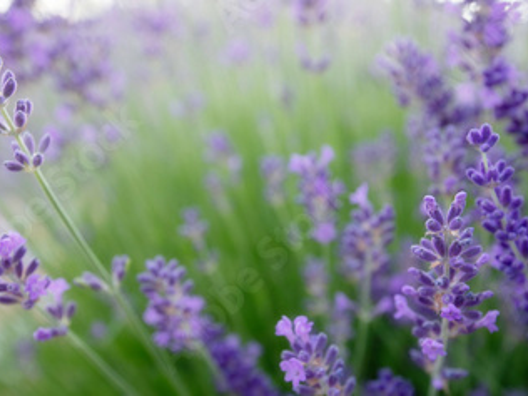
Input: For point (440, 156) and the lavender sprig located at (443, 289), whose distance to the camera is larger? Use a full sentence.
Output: Of the two, point (440, 156) and the lavender sprig located at (443, 289), the farther is point (440, 156).
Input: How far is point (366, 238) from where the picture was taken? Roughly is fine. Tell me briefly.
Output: The scene depth at point (366, 238) is 251 mm.
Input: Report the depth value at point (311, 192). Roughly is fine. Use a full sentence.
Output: From the viewpoint of this photo, point (311, 192) is 274 mm away.
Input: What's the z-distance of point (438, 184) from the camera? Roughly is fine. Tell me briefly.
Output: The distance from the camera to point (438, 184) is 256 mm.
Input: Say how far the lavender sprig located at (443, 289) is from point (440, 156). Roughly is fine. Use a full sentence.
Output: Going straight from the lavender sprig located at (443, 289) to point (440, 156) covers 64 mm.
